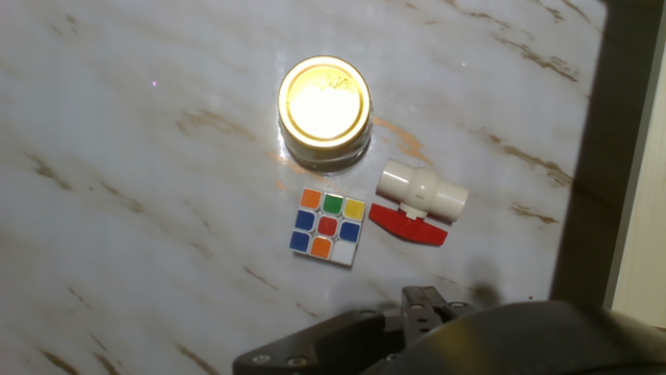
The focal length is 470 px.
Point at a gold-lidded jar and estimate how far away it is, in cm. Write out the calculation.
Pixel: (325, 104)
Opposite edges: (279, 113), (370, 113)
Size in pixels = 370 − 279 = 91 px
Physical size ≈ 7.0 cm
Depth = focal length × physical size / size in pixels = 470 × 7.0 / 91 = 36.2 cm
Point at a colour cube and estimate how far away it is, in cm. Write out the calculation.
Pixel: (329, 217)
Opposite edges: (320, 259), (336, 194)
Size in pixels = √((336 − 320)² + (259 − 194)²) = 67 px
Physical size ≈ 5.5 cm
Depth = focal length × physical size / size in pixels = 470 × 5.5 / 67 = 38.6 cm
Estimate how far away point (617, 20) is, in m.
0.450
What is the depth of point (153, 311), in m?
0.437
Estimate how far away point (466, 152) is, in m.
0.444
